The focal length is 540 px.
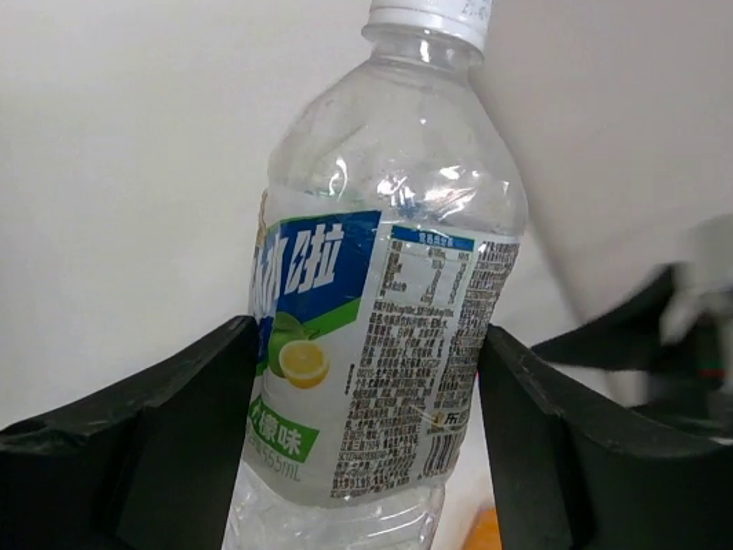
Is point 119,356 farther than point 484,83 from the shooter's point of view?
No

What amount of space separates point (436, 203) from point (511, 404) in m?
0.04

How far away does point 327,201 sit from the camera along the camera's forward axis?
120 millimetres

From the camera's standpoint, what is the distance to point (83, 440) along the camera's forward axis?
68 millimetres

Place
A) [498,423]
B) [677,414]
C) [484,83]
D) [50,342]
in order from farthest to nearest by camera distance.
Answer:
[484,83]
[50,342]
[677,414]
[498,423]

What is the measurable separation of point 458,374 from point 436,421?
14 millimetres

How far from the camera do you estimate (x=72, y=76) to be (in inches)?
16.11

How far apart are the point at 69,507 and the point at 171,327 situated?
354 millimetres

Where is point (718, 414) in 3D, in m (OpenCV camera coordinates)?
(0.168, 0.066, 0.249)

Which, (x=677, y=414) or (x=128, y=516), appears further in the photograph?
(x=677, y=414)

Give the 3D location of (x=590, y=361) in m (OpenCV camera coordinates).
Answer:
(0.150, 0.058, 0.355)

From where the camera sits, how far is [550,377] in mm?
101

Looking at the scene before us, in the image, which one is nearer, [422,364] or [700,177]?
[422,364]

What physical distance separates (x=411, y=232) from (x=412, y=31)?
50 millimetres

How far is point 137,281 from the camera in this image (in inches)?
15.61

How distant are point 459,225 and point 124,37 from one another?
1.386 ft

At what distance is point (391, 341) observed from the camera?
0.408 ft

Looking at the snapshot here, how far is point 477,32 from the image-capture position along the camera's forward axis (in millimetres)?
130

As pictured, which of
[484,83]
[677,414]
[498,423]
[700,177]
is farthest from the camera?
[484,83]

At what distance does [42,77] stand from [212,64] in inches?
5.24

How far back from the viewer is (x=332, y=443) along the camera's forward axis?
0.13 m

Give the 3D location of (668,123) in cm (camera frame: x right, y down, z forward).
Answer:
(28.7, -14.4, 49.7)

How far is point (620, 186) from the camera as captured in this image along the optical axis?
0.55 meters
